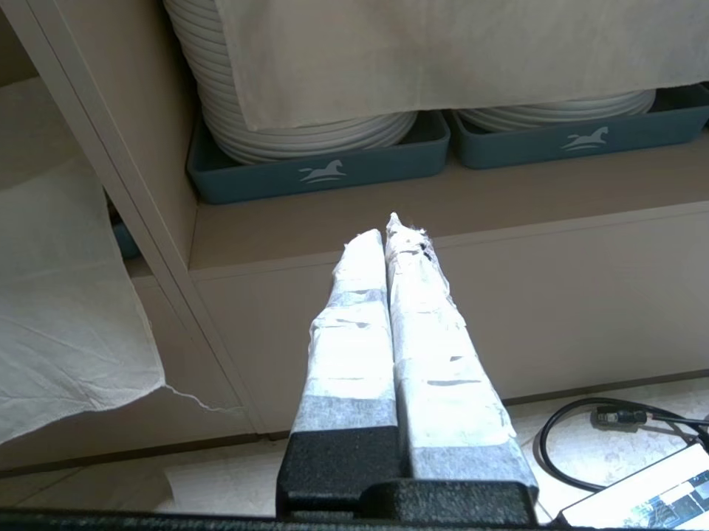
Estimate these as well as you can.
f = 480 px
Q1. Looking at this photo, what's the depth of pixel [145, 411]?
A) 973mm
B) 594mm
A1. B

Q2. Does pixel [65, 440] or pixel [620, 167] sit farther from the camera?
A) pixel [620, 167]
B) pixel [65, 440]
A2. B

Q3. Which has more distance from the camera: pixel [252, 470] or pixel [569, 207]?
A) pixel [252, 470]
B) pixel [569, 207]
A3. A

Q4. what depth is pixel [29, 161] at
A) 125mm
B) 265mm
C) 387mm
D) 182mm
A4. C

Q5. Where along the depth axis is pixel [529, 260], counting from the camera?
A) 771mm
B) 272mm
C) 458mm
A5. C

